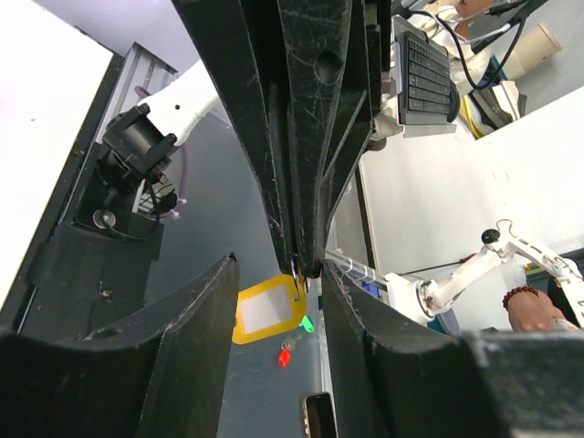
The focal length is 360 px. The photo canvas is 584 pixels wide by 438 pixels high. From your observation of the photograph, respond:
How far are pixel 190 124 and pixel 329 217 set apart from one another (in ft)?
1.165

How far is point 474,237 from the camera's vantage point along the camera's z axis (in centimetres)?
214.3

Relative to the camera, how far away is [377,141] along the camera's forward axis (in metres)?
1.594

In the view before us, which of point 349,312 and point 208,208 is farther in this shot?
point 208,208

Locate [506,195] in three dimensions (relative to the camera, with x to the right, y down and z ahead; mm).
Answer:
(1279, -161, 2097)

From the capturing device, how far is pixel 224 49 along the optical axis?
0.359 ft

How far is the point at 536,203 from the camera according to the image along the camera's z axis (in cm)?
197.1

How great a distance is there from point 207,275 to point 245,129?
0.169 ft

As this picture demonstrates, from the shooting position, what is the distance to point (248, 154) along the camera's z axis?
12.7 cm

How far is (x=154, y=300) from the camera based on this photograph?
1.694 feet

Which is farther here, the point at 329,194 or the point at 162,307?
the point at 329,194

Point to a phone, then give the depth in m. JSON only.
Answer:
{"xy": [316, 415], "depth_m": 0.633}

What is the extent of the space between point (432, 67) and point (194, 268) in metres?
0.584

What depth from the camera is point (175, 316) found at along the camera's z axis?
0.282ft

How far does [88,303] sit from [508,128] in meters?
2.520

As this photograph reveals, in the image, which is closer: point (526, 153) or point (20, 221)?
point (20, 221)

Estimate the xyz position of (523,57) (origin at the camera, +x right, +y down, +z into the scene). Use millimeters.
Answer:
(1630, -1154, 2477)

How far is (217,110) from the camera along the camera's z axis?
2.551 ft
